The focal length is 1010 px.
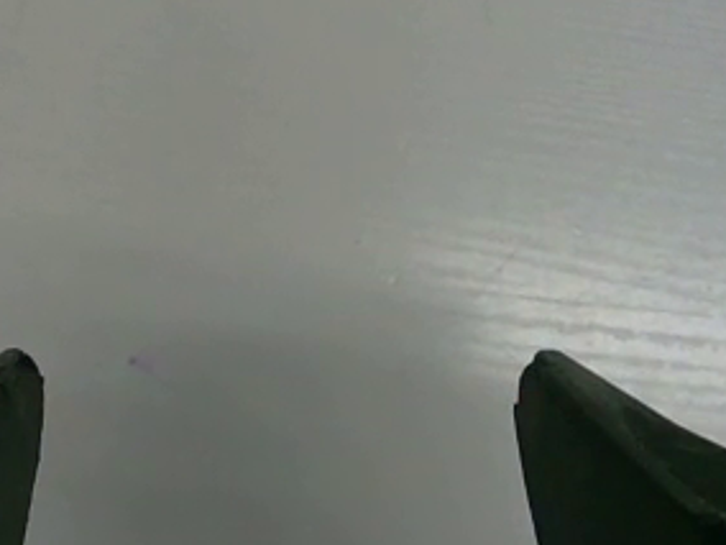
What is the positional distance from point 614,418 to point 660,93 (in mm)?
187

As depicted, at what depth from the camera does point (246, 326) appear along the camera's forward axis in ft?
0.92

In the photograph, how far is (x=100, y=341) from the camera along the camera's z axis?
0.928 ft

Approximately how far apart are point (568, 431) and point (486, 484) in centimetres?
15.9

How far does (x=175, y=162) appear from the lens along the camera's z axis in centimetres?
28.5

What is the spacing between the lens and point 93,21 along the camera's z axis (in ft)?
0.95

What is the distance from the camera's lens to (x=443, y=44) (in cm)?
28.3

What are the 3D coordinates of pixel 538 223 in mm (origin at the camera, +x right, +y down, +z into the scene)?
(48, -14, 279)

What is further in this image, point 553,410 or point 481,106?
point 481,106

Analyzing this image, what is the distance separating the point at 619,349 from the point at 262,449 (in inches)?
4.01

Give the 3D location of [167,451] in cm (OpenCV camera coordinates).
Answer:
(-5.6, 5.1, 28.0)

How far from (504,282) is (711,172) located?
0.06 metres

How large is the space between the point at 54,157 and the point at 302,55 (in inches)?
3.12

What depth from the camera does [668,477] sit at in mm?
96

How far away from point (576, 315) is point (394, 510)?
7.3 centimetres

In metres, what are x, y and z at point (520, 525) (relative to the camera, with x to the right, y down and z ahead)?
(0.042, 0.068, 0.276)

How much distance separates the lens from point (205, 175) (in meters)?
0.28

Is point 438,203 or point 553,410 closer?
point 553,410

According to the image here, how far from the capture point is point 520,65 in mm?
282

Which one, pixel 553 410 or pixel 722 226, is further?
pixel 722 226

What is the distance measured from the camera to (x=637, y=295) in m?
0.28
